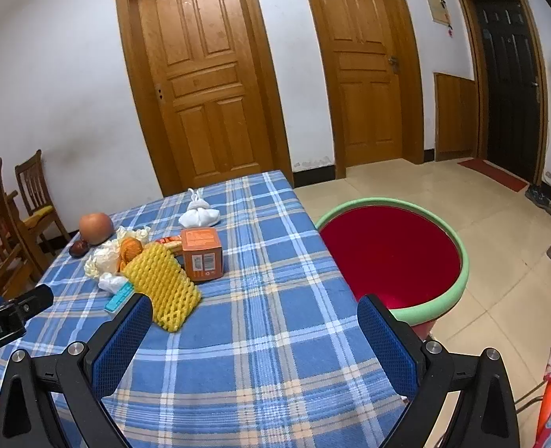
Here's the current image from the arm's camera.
**Point (212, 389) closer than point (168, 65)?**
yes

**What is the depth value of point (286, 132)?**
The depth is 1.63 meters.

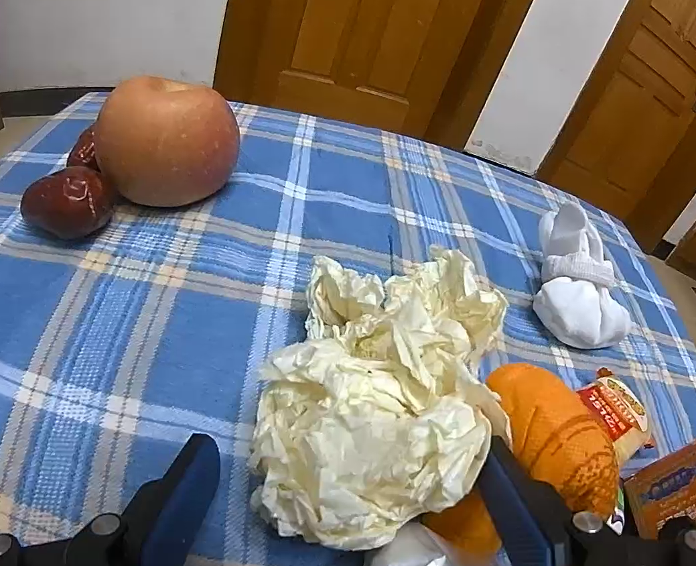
**Point (636, 519) closer than point (680, 282)?**
yes

**What is the depth value of point (92, 187)?**
The depth is 0.16 meters.

